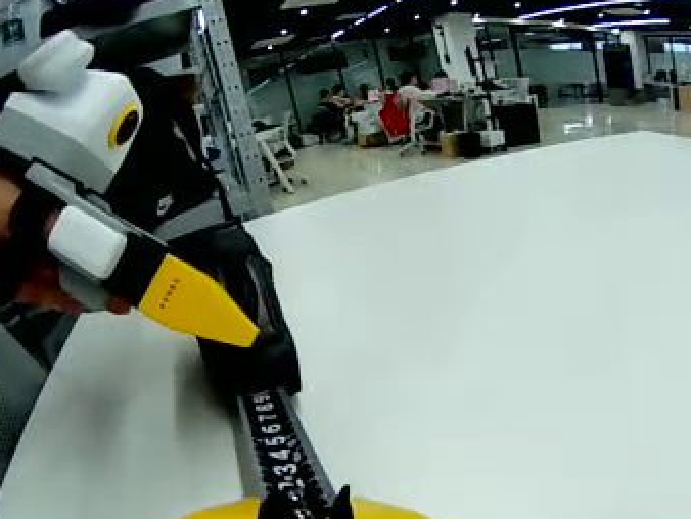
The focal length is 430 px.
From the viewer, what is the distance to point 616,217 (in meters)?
0.362

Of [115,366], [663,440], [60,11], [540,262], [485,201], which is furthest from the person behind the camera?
[60,11]

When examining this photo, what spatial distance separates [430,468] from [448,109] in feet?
16.690

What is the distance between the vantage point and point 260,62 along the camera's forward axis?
18.995 ft

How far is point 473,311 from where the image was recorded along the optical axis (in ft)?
0.858

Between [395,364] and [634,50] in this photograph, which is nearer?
[395,364]

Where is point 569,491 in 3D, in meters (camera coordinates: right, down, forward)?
(0.085, 0.082, 0.127)

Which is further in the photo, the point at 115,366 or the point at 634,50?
the point at 634,50

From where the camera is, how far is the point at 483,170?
63.2 centimetres

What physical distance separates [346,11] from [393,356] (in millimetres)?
6565

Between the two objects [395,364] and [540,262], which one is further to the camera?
[540,262]

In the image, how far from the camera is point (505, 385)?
7.56 inches

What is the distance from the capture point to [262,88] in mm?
5875

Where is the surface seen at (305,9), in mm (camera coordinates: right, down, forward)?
(-480, -3535, 5324)

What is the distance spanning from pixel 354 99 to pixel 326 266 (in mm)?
6077

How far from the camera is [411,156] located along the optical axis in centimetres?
480.7

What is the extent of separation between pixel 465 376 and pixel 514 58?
21.567ft

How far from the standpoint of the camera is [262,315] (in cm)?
20.0

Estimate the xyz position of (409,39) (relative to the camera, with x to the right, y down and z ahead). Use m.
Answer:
(1.012, -3.298, 5.838)

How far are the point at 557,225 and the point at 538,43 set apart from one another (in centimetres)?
662.4

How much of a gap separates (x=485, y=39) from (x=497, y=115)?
5.924 feet

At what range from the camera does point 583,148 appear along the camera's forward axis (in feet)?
2.282

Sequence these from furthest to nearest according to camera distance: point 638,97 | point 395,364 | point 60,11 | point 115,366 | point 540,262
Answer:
point 638,97 → point 60,11 → point 540,262 → point 115,366 → point 395,364
